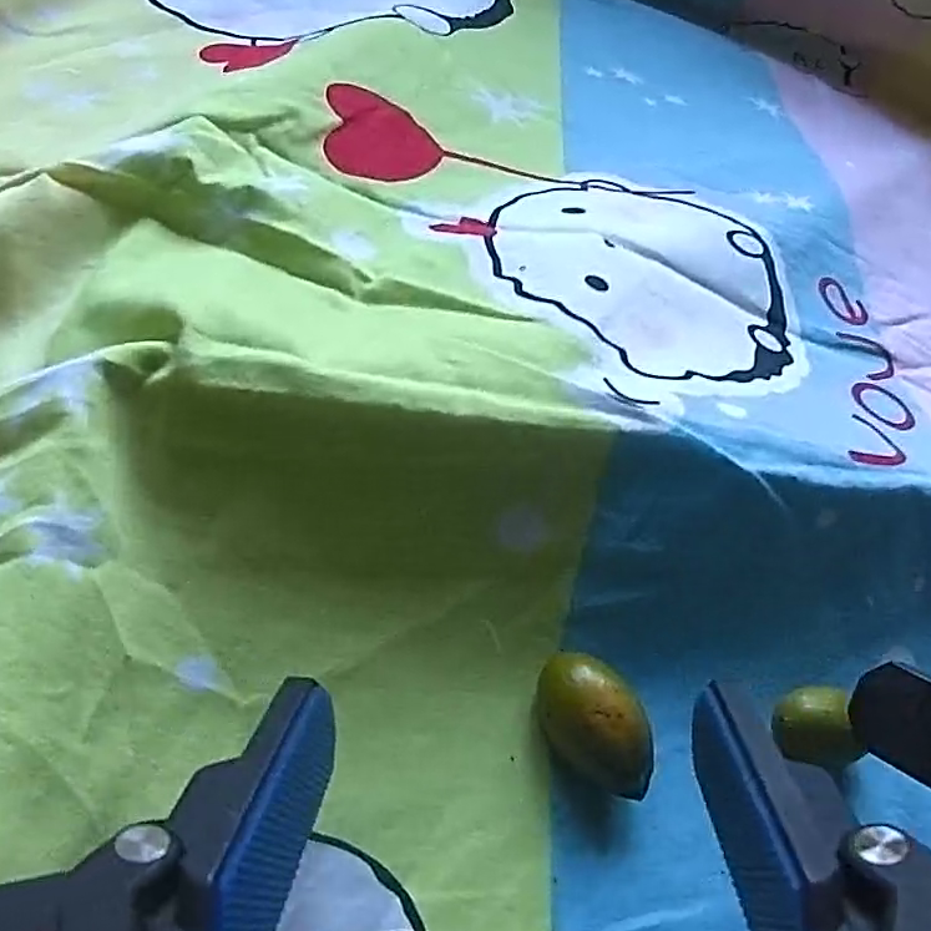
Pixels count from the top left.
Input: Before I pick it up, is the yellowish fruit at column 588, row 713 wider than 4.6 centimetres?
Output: No
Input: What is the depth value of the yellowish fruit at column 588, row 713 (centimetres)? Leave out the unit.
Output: 14
